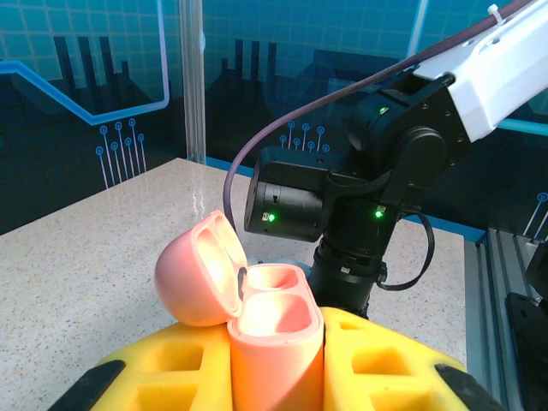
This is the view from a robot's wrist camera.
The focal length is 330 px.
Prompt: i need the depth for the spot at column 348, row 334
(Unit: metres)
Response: Close to 0.072 m.

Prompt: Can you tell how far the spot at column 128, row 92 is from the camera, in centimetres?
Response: I'd estimate 70.1 cm.

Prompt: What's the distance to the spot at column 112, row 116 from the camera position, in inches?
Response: Roughly 26.8 in.

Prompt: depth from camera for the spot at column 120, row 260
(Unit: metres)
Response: Roughly 0.511 m from the viewpoint.

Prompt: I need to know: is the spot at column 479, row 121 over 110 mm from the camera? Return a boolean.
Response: true

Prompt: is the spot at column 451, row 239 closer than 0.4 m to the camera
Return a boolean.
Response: false

